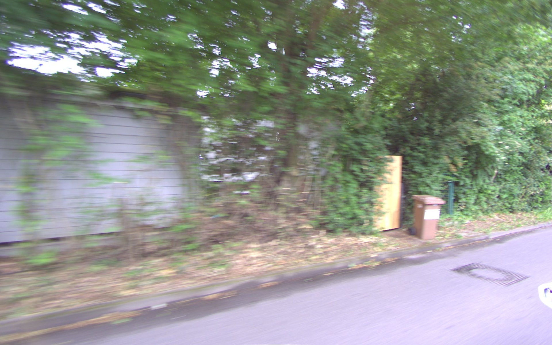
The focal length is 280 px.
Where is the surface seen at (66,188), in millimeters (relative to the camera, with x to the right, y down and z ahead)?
(-3062, 195, 4092)

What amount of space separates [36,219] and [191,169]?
197cm

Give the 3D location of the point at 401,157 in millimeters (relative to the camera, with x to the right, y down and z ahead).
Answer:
(3112, -408, 7158)

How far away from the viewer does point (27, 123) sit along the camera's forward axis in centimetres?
335

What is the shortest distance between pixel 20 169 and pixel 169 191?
6.33 feet

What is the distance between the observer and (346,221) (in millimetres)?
5777

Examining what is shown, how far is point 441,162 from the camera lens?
692cm

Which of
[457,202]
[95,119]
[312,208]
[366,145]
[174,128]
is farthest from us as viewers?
[457,202]

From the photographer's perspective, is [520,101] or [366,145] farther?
[520,101]

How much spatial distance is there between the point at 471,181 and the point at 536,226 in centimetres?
247

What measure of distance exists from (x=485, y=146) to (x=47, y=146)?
9130 mm

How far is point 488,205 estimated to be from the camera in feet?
30.5

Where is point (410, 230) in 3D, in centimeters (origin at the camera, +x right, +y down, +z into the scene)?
(303, 124, 651)

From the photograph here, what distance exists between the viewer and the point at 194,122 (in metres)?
3.77

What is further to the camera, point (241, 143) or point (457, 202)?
point (457, 202)

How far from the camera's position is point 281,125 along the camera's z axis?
553 cm

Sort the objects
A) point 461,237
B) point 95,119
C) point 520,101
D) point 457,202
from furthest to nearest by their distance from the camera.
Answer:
point 520,101
point 457,202
point 461,237
point 95,119

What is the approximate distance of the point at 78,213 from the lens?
3.68 metres

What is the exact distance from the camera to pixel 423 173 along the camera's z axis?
270 inches

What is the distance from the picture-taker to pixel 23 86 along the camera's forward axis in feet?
10.4

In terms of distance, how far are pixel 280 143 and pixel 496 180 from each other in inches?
334

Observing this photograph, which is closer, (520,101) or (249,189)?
(249,189)

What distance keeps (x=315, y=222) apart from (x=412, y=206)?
2.47 m
